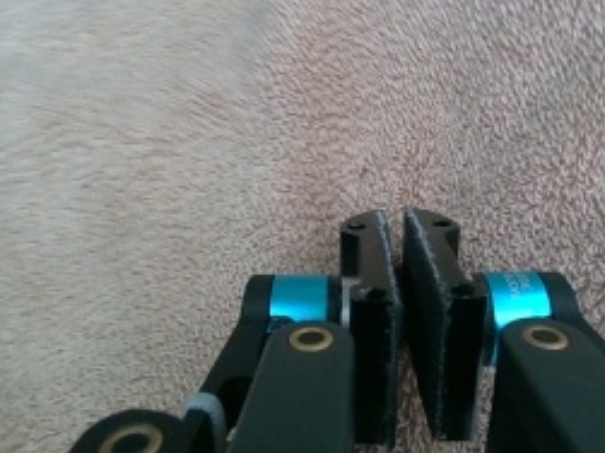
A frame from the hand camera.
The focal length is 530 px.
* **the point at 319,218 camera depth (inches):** 5
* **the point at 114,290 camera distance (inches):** 5
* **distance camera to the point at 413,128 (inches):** 5
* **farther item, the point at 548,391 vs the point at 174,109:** point at 174,109
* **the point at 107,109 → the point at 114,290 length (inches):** 2
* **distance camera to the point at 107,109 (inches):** 6
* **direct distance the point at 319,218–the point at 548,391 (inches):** 3
